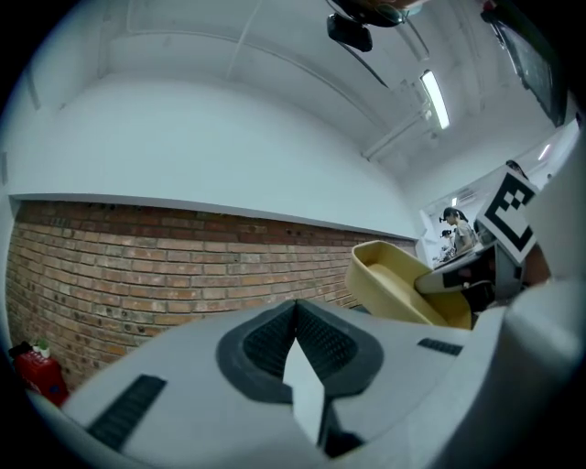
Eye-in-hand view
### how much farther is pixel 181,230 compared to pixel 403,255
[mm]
Along the optical axis, pixel 181,230 is offset behind pixel 403,255 by 401 mm.

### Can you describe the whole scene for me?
A gripper with dark, textured fingers points out over a pale surface in a room with white upper walls and ceiling. A yellow open container is tilted on the right, near a black-and-white square marker. Someone is visible in the background, and a red object sits at the lower left.

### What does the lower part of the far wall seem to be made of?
It seems to be made of reddish-brown bricks.

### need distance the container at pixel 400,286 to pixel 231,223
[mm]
The direct distance between the container at pixel 400,286 and pixel 231,223 works out to 766 mm.

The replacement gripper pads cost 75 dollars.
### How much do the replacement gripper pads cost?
The replacement gripper pads cost 75 dollars.

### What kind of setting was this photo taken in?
It was taken indoors, in a room with a white ceiling and bright artificial lighting.

